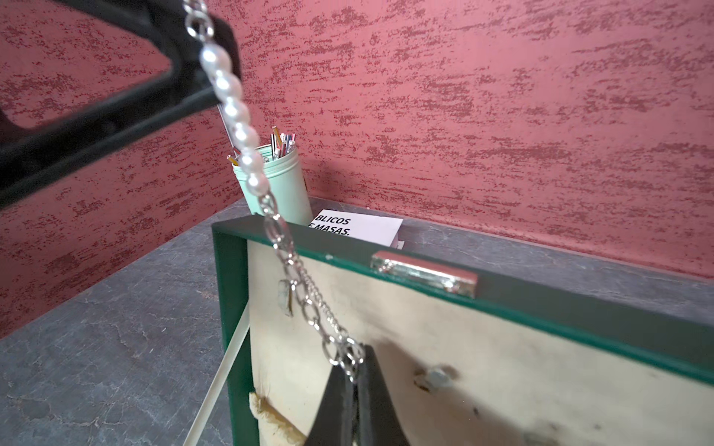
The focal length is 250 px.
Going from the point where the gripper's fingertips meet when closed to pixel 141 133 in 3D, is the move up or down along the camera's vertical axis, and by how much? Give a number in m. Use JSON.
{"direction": "up", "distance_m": 0.069}

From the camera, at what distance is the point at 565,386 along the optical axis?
0.253 ft

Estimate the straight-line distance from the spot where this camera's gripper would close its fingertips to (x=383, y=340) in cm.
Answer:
1.9

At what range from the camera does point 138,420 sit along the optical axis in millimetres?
258

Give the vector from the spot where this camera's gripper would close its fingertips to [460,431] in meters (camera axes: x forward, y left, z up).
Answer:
(0.003, -0.042, -0.028)

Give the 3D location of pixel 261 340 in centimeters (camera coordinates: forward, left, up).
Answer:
(15.6, 5.7, -7.1)

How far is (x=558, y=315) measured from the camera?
68 millimetres

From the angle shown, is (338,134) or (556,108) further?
(338,134)

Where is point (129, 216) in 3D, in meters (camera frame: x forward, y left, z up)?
(0.533, 0.475, 0.003)

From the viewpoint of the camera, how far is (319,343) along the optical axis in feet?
0.440

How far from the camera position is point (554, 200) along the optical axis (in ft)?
1.201

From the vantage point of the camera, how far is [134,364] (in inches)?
12.30

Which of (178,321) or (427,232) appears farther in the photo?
(427,232)

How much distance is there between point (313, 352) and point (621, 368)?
12.1cm

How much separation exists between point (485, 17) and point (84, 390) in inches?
25.14

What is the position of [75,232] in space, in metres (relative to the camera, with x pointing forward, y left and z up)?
(0.469, 0.521, -0.025)

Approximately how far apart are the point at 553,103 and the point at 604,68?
0.165 feet

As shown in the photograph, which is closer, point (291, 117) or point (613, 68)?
point (613, 68)

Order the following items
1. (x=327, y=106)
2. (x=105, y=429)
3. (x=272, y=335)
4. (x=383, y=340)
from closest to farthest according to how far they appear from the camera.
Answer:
(x=383, y=340), (x=272, y=335), (x=105, y=429), (x=327, y=106)

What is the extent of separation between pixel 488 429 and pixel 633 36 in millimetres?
381

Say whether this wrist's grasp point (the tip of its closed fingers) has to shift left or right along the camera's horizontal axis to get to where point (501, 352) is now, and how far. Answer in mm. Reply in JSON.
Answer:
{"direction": "right", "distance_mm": 50}

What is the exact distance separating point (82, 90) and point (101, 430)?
0.511 meters

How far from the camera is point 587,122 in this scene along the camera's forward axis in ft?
1.004

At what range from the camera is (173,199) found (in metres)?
0.598

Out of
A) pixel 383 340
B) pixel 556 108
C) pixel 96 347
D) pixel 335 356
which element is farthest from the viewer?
pixel 96 347

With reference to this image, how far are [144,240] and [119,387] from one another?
363 mm

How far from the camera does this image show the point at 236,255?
5.71 inches
